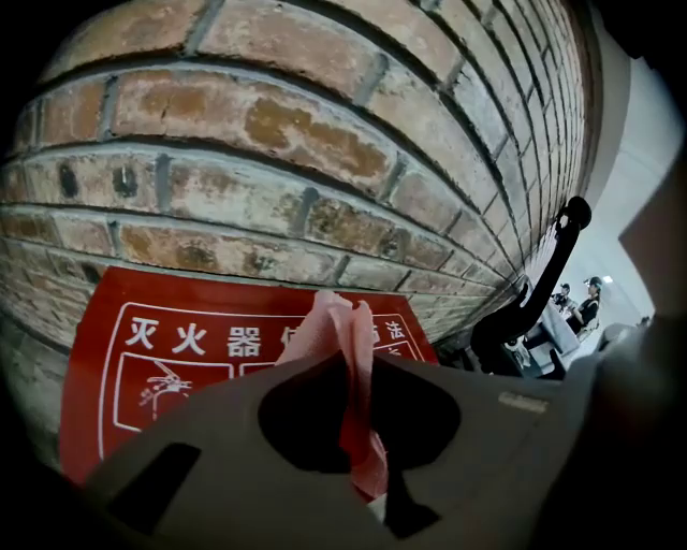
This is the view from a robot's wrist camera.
Roughly how much farther back than pixel (281, 271) is pixel (456, 328)? Answer: 73.2 centimeters.
How much is the distance from pixel (436, 163) to pixel (468, 169)? Answer: 5.5 centimeters.
In terms of depth, which comes first from the camera: pixel (447, 242) or pixel (436, 163)? Answer: Pixel (436, 163).
I'd like the distance from the camera to pixel (369, 188). Answer: 13.3 centimeters.
Can you estimate how far pixel (369, 188) is from pixel (456, 328)? Answer: 111.6 centimeters.
need distance pixel (330, 220) to pixel (281, 271) Answer: 7.4 centimeters.
Is pixel (330, 220) more distant from the camera than 25 centimeters? Reply YES or NO. Answer: NO.
What's the camera depth reading for pixel (468, 169)? Answer: 14.2 centimeters.
